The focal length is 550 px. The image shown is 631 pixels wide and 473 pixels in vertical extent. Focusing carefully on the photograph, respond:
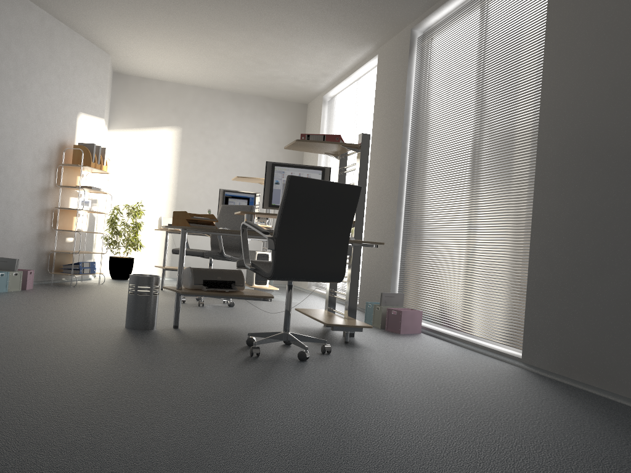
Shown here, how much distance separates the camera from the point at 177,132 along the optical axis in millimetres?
8305

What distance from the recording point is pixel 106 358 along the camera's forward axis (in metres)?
2.81

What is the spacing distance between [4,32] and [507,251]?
5141mm

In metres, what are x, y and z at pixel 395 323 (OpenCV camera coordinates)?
(0.68, 0.73, 4.59)

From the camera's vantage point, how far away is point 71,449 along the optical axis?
1.62 m

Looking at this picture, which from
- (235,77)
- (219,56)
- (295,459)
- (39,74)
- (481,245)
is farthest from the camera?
(235,77)

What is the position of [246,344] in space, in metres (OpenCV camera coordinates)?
(-0.45, 0.70, 3.52)

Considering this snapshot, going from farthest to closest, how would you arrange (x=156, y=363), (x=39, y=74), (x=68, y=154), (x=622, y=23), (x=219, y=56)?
(x=219, y=56)
(x=68, y=154)
(x=39, y=74)
(x=622, y=23)
(x=156, y=363)

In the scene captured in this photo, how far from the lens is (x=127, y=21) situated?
6064 millimetres

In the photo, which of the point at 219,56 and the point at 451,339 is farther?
the point at 219,56

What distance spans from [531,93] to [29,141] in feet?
16.5

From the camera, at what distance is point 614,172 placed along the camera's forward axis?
2.95 m

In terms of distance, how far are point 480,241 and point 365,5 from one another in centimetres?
257

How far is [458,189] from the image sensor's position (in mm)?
4530

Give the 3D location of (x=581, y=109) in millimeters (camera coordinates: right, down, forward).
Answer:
(1564, -745, 3215)

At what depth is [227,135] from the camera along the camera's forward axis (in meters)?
8.54

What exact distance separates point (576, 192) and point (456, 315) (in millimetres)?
1563

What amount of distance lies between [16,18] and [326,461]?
225 inches

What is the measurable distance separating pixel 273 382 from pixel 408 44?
408cm

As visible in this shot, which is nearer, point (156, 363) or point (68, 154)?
point (156, 363)

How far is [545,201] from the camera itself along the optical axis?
3442 mm

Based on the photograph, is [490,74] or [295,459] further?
[490,74]

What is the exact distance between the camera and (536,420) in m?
2.32
